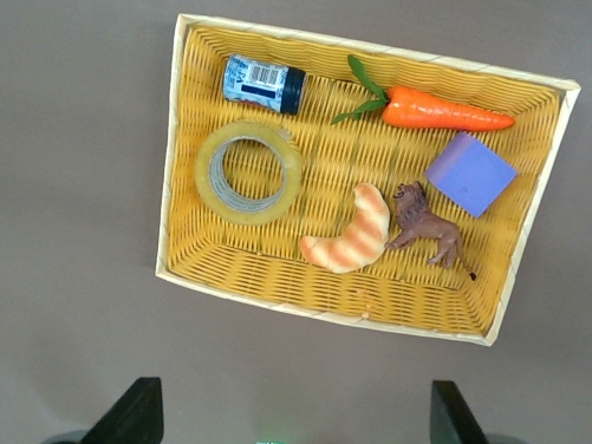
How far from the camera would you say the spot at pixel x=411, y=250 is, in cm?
53.1 cm

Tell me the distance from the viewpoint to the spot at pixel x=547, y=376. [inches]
22.3 in

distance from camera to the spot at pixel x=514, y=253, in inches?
18.1 in

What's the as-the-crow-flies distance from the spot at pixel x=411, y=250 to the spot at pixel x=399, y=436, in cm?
27.9 cm

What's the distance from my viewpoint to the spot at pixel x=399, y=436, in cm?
62.1 cm

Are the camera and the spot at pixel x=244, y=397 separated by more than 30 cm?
yep

